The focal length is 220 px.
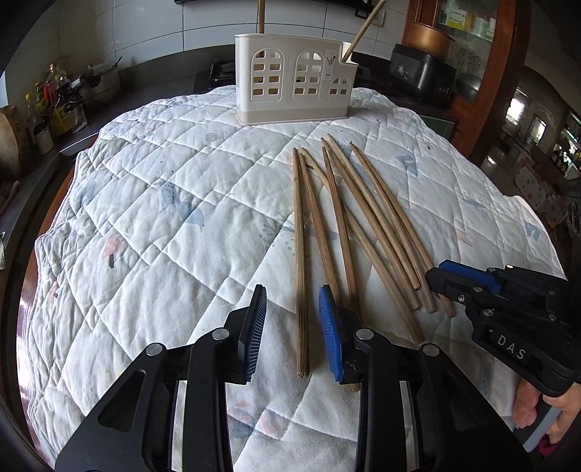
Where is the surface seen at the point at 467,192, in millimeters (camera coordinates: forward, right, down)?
(260, 264, -65)

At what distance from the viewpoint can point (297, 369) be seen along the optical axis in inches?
4.46

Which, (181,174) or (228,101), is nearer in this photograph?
(181,174)

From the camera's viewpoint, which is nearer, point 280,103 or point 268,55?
point 268,55

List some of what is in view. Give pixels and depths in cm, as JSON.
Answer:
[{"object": "white utensil caddy", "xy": [294, 84], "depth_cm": 27.2}, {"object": "black appliance", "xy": [423, 74], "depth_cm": 64.2}, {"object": "white quilted mat", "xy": [152, 203], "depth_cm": 19.0}]

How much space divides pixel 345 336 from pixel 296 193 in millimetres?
147

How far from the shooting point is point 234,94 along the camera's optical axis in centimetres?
40.9

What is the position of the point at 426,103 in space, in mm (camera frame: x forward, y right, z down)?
(726, 580, -577)

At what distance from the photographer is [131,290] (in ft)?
0.438

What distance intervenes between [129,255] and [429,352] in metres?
0.211

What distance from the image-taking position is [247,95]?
0.269m

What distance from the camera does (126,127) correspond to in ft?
1.021

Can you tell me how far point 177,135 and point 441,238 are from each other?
371 mm

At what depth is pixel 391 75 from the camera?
2.580ft

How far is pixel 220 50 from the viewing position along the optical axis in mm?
691

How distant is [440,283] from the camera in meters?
0.140

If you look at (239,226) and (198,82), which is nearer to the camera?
(239,226)

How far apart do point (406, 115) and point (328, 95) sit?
243 mm
